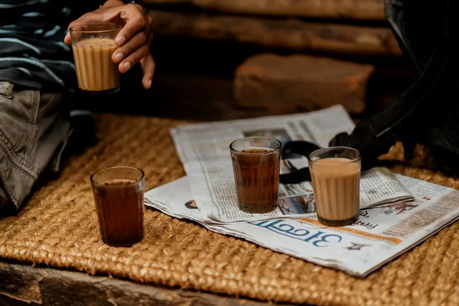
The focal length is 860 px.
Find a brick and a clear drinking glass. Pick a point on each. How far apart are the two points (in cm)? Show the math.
Brick: pixel (300, 84), depth ≈ 139.6 cm
Clear drinking glass: pixel (119, 204), depth ≈ 97.2 cm
Gap across the image ≈ 29.3 cm
Depth gap = 139.6 − 97.2 = 42.4 cm
Straight-line distance = √(gap across the image² + depth gap²) = √(29.3² + 42.4²) = 51.5 cm
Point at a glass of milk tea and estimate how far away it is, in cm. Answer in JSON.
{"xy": [336, 184], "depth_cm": 97.5}
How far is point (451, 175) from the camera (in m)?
1.12
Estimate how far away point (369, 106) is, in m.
1.41
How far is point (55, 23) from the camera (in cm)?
117.2
